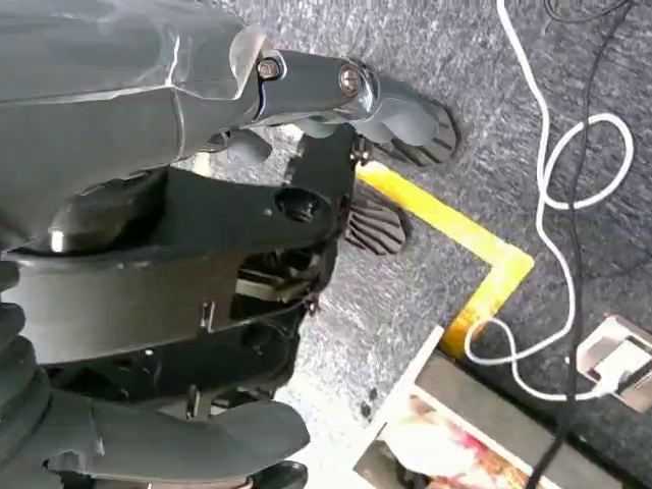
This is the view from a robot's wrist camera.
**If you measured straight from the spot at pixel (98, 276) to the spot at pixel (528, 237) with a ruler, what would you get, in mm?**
Approximately 599 mm.

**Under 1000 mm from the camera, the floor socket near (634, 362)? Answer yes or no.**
Yes.

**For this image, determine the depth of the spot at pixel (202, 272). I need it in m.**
Approximately 0.302 m.

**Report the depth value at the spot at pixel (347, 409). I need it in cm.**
Approximately 107.2 cm.

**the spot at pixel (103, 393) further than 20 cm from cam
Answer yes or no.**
Yes.

